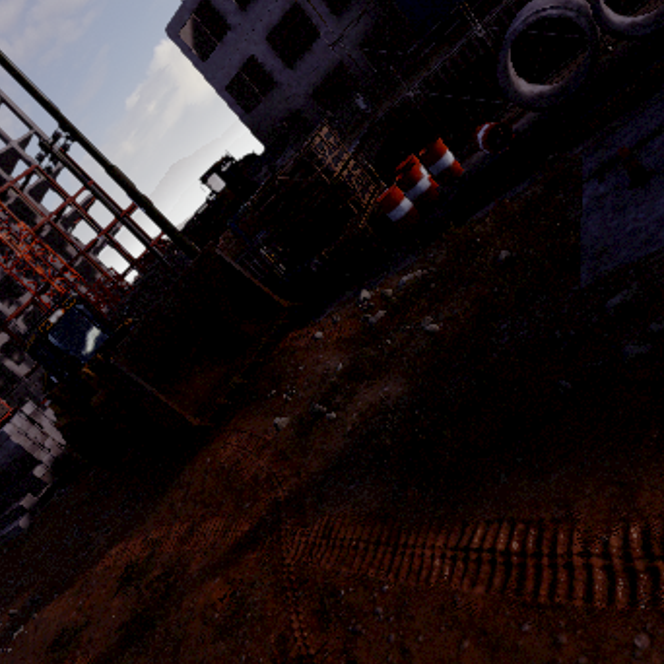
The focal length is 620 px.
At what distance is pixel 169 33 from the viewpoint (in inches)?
1648

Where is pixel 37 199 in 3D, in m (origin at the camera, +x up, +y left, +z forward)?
(13.93, 32.32, 68.94)

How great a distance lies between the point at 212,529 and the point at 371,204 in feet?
28.0

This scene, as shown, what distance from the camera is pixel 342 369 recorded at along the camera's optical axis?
10.1 meters

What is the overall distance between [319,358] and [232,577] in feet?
17.1

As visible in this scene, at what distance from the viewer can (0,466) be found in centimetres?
2450

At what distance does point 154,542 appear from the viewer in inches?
427

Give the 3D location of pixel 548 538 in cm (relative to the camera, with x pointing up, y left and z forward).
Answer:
(-164, -168, 480)

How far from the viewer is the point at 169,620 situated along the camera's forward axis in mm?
7968

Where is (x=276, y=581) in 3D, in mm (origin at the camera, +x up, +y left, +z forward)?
(-3010, 672, 7017)

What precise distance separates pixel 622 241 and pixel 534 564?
4387mm

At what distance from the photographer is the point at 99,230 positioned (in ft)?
201

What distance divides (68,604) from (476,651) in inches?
397

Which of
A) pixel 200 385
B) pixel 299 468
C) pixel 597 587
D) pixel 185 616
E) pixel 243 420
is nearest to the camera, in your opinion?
pixel 597 587

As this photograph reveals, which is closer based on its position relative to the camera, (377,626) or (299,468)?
(377,626)

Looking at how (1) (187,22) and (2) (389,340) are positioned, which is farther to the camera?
(1) (187,22)

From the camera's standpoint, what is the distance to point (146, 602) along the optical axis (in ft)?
28.9

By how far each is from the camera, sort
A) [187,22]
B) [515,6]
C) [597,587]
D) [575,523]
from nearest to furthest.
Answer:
[597,587] < [575,523] < [515,6] < [187,22]

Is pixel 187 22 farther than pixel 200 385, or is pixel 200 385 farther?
pixel 187 22

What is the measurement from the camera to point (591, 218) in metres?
8.66

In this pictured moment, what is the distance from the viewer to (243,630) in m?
6.50

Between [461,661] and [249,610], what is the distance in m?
3.24

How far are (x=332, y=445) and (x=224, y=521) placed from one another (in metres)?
2.30
